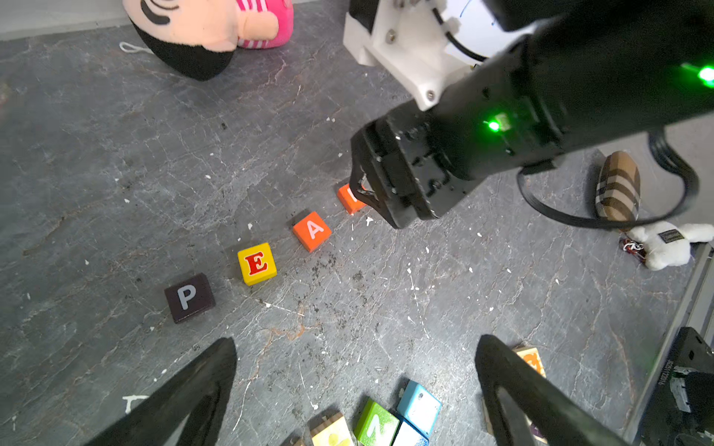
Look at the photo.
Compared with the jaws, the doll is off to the left.
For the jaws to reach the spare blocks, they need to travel 1.9 cm to the right, 16.3 cm down and 5.3 cm forward.
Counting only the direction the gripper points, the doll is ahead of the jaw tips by 25.0 cm.
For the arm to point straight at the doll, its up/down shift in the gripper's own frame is 13.0 cm up.
